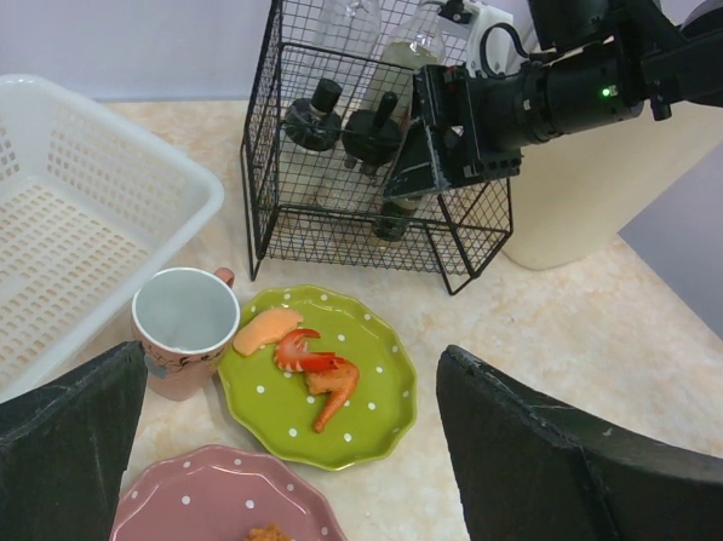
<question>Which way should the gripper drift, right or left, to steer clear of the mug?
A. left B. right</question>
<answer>B. right</answer>
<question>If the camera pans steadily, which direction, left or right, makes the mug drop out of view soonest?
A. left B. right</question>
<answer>B. right</answer>
